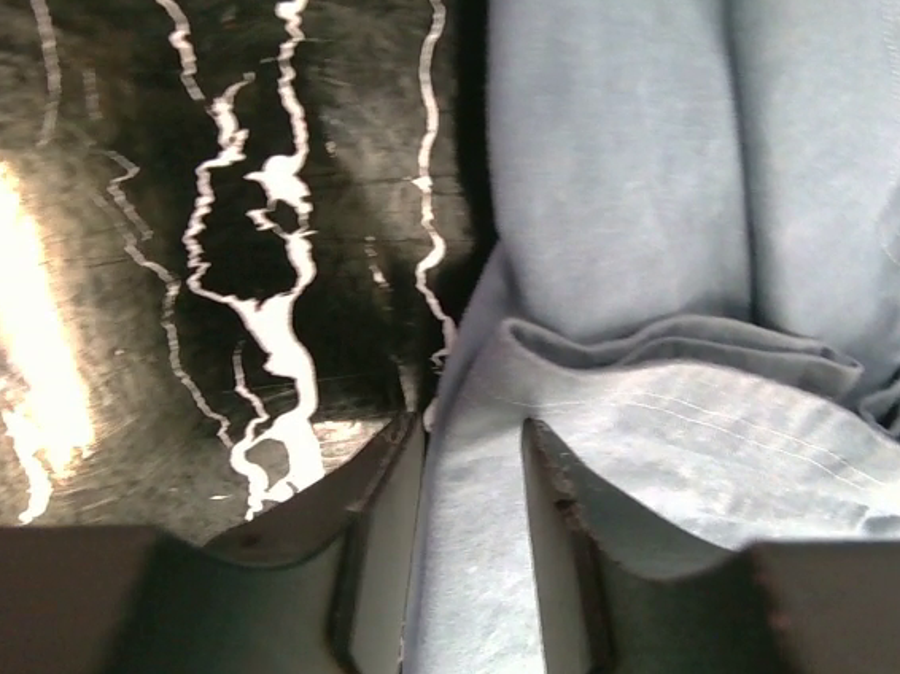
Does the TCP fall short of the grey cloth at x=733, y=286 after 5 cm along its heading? nope
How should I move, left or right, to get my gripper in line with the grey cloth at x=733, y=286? right
